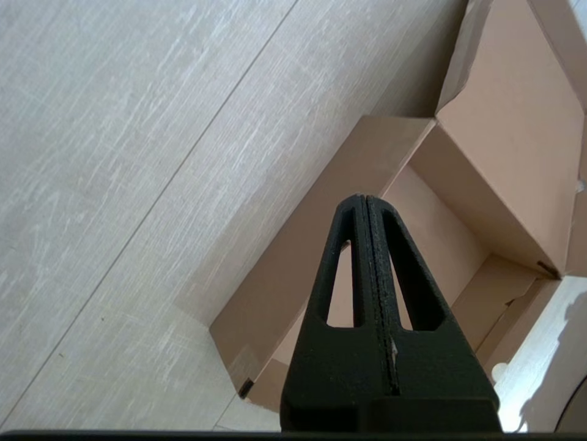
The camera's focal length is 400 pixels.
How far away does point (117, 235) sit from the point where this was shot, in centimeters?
37.6
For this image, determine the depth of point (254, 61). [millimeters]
375
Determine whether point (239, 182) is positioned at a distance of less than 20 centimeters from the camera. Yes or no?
no
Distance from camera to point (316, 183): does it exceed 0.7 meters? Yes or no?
no
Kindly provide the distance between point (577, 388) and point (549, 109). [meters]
0.619
